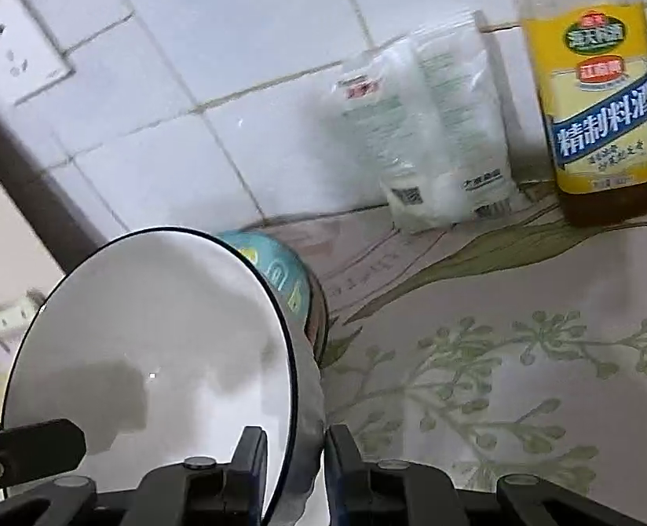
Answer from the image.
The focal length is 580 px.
Input: From the camera's point of view, how much farther is the point at [389, 156] than the point at [228, 306]?
a) 15.7 cm b) 22.9 cm c) 10.8 cm
Output: b) 22.9 cm
Input: Tell me which of the point at [424, 336] and the point at [457, 473] is more distant from the lens.
a) the point at [424, 336] b) the point at [457, 473]
Output: a) the point at [424, 336]
Input: what depth is the point at [461, 145] at
a) 62.8 cm b) 38.7 cm
Output: b) 38.7 cm
Input: Camera distance of the point at [363, 242]?
a) 21.6 cm b) 46.5 cm
Output: b) 46.5 cm
Input: Let me know the depth of the point at [642, 140].
a) 32.8 cm b) 19.3 cm c) 55.6 cm d) 11.4 cm
Output: a) 32.8 cm
